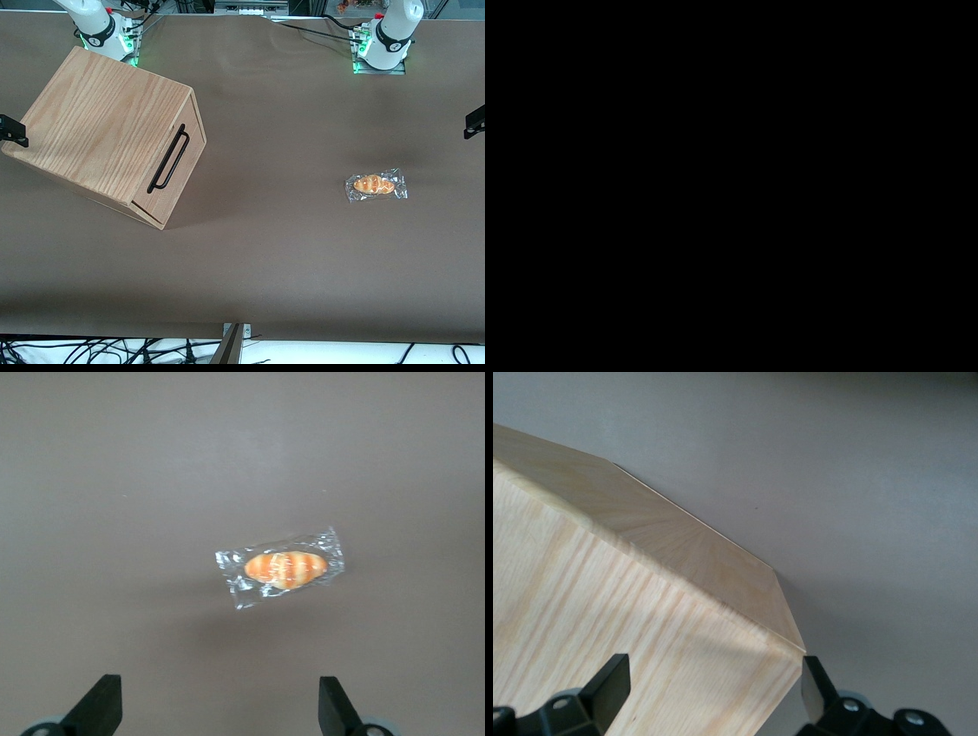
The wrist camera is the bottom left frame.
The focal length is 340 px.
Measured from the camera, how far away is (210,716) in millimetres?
599

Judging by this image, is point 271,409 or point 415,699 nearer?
point 271,409

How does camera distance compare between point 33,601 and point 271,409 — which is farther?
point 33,601

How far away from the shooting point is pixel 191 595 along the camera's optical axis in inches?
22.56

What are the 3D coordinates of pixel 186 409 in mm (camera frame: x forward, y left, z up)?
(533, 88, 228)

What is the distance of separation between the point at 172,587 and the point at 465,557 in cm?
49.8

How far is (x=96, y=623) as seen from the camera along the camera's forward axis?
579mm

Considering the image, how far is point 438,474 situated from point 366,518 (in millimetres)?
136

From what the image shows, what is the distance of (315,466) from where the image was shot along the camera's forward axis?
54.7cm

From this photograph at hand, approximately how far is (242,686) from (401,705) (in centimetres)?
28.6

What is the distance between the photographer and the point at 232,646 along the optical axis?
0.58 metres

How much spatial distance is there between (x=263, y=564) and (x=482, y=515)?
1.226ft

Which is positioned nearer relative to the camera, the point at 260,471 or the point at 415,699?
the point at 260,471

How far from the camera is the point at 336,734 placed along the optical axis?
0.395 ft

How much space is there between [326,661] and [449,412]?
455 mm

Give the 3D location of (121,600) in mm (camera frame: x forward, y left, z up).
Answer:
(574, 206, -79)

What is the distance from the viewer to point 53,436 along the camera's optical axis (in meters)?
0.54

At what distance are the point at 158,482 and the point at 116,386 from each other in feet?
0.53

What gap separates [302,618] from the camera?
1.893 feet

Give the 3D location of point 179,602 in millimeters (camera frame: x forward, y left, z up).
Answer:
(574, 106, -83)

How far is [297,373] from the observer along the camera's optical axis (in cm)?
52.6
